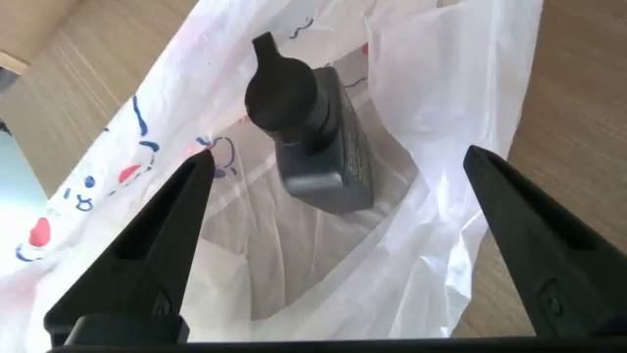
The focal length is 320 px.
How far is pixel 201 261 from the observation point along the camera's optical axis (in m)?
0.227

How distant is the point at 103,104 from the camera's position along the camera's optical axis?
309 mm

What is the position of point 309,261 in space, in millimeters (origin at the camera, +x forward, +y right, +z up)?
(210, -2, -57)

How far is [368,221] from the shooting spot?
0.678ft

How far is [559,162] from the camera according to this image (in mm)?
190

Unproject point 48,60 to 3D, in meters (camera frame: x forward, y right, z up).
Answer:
(0.353, -0.294, 0.127)

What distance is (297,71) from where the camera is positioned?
0.128 metres

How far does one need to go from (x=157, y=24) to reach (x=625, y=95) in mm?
384

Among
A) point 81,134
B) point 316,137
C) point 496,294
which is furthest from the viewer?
point 81,134

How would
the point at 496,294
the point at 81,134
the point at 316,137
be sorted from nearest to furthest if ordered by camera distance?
the point at 316,137 → the point at 496,294 → the point at 81,134

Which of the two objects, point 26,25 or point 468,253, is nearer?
point 468,253

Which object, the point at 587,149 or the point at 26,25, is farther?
the point at 26,25

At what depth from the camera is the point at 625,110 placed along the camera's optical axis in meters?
0.189

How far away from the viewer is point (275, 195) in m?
0.232

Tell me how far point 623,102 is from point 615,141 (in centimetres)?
2.6

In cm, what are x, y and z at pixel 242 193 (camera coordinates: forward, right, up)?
(23.9, -5.2, -1.4)

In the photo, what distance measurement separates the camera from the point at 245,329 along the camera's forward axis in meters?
0.203

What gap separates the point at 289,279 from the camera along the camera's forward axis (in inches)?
8.31

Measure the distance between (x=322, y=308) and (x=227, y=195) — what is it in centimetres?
10.9

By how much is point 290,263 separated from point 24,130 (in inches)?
12.69

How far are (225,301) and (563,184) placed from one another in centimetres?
22.3

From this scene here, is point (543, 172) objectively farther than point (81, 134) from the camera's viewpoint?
No

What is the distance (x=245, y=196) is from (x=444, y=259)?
14.1cm
